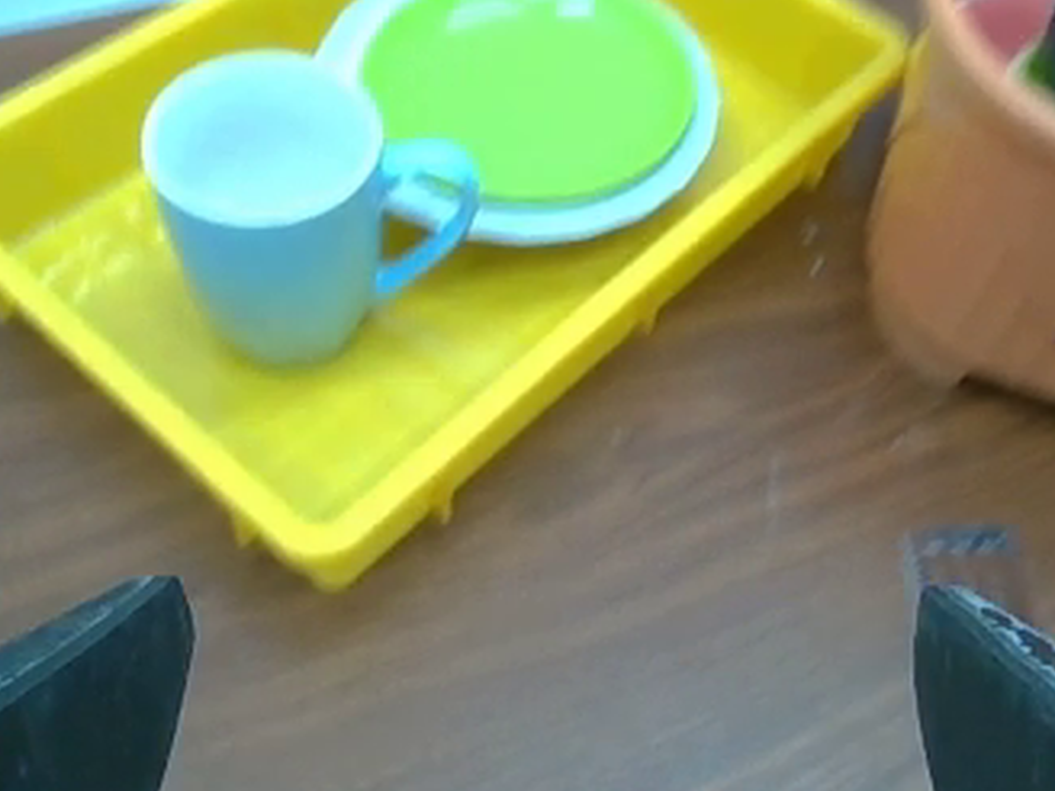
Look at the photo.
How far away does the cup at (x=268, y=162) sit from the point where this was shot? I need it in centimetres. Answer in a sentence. The cup at (x=268, y=162) is at a depth of 46.2 cm.
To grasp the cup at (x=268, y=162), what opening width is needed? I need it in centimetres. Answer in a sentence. From the image, the width of the cup at (x=268, y=162) is estimated at 11.2 cm.
